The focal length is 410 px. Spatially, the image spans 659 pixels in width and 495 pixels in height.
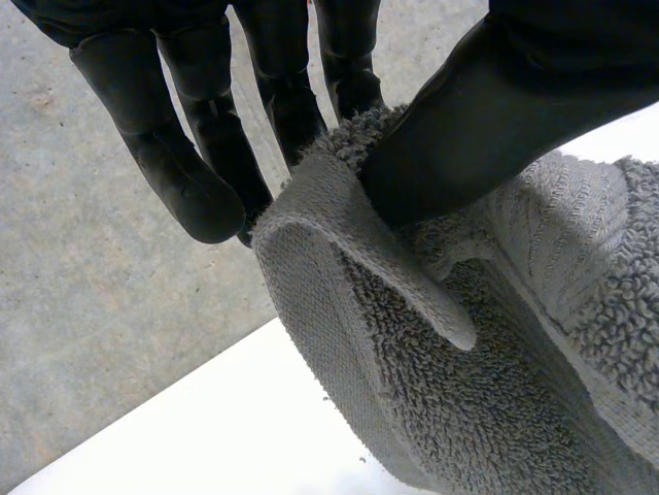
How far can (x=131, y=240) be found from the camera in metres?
0.552

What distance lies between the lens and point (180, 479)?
36.1cm

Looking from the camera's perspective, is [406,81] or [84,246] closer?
[84,246]

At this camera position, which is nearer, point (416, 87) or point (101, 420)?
point (101, 420)

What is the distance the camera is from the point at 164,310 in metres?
0.574

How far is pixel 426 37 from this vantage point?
71.7cm

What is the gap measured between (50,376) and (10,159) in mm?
281

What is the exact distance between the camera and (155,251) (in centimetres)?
56.5

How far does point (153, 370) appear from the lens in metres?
0.573

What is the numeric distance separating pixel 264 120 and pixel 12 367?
47.1 centimetres

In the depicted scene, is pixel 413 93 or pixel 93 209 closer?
pixel 93 209

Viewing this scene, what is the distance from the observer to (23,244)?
1.657ft

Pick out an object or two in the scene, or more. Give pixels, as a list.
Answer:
- towel (463,391)

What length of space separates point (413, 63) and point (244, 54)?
0.298 metres

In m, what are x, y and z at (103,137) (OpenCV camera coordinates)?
(-0.301, -0.150, 0.531)

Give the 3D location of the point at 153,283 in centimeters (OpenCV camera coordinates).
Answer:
(-24.8, 4.5, 56.7)

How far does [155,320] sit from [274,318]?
0.171 metres

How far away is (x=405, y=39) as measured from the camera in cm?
70.0
